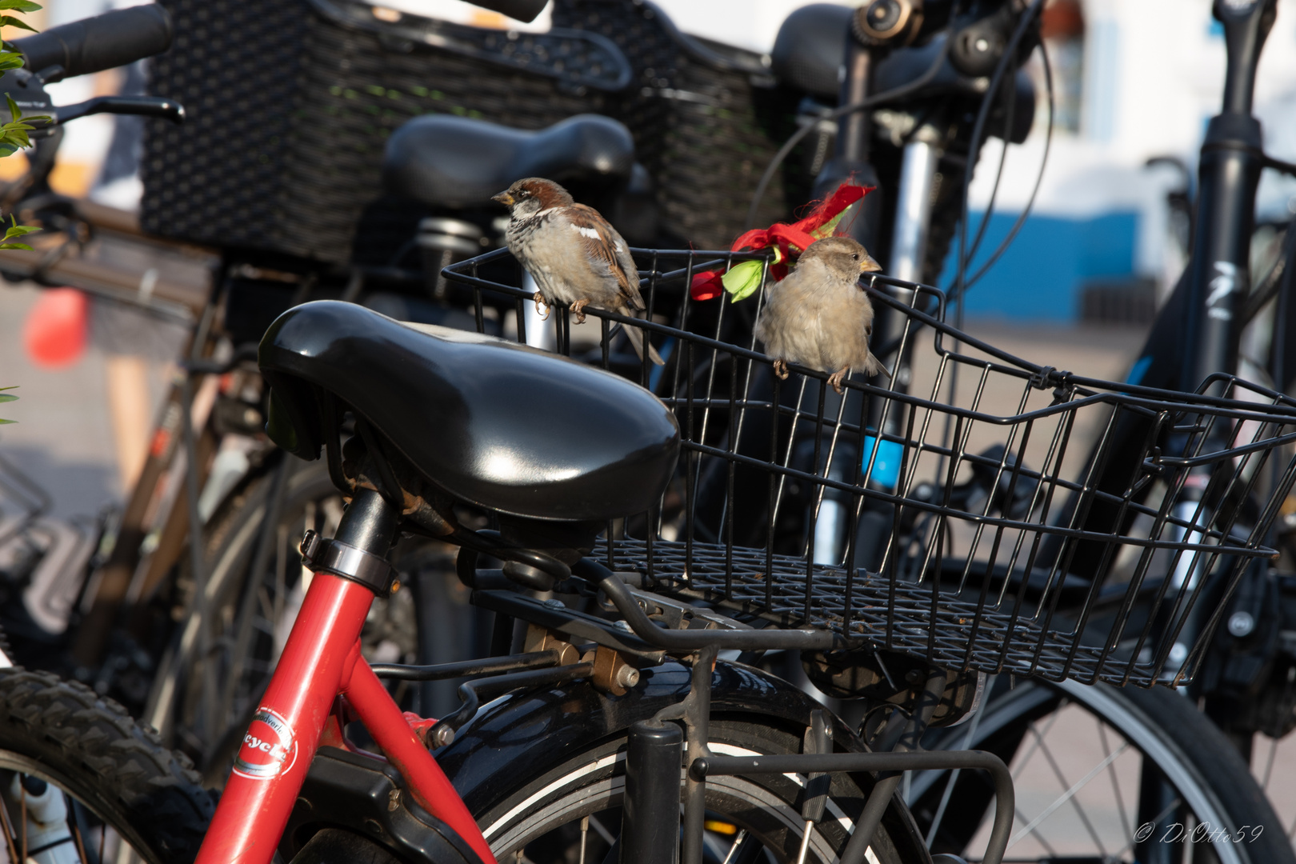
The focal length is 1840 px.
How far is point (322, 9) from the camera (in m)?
1.994
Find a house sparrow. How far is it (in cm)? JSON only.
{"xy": [572, 254], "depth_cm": 128.5}
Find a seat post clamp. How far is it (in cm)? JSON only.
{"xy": [347, 562], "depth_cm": 102.8}
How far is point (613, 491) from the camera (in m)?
1.028
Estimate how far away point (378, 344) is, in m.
1.009
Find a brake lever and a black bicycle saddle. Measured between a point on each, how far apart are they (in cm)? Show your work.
Brake lever: at (122, 108), depth ≈ 136.1 cm
Black bicycle saddle: at (472, 414), depth ≈ 100.6 cm
Offset across the image ≈ 37.3 cm
Depth offset = 136.1 − 100.6 = 35.5 cm
Distance = √(offset across the image² + depth offset²) = √(37.3² + 35.5²) = 51.5 cm
